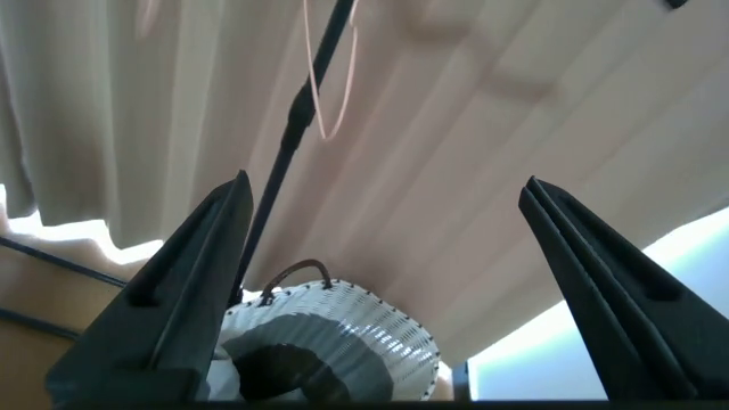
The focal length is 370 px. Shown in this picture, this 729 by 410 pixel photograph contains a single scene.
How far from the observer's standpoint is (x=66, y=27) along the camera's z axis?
0.650 metres

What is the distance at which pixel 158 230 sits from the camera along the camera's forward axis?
1.028 meters

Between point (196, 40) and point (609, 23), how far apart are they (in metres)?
0.706

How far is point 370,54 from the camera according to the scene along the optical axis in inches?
25.98

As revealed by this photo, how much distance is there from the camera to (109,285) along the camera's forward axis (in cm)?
93.9

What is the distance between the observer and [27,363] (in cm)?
78.6

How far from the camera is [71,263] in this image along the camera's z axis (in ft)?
3.044

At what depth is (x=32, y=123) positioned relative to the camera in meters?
0.775

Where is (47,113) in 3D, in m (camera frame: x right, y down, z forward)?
(-0.645, -0.186, 0.758)

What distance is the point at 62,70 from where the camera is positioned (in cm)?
70.1

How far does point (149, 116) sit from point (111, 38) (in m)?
0.163

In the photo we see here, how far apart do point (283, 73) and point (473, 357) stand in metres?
0.939

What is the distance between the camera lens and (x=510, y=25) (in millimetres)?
625

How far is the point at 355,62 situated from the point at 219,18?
0.241 m

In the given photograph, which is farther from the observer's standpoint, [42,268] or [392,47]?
[42,268]

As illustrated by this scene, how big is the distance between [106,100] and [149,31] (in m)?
0.196

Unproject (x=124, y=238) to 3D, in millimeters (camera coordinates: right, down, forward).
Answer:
(-632, 91, 988)

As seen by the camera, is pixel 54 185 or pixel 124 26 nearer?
pixel 124 26

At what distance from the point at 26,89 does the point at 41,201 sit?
344 mm

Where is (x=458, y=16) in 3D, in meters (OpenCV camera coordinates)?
(0.157, -0.309, 0.616)

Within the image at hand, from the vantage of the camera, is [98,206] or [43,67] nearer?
[43,67]
